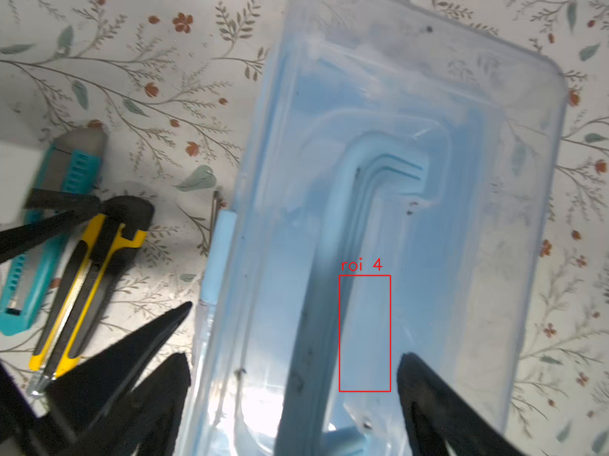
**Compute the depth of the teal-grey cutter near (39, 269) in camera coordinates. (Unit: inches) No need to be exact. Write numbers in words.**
eight inches

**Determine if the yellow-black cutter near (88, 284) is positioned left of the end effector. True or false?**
true

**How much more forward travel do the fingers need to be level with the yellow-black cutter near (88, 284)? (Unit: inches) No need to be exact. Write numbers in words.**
four inches

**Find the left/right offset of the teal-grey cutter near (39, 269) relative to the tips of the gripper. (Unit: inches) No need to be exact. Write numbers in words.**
left: eight inches

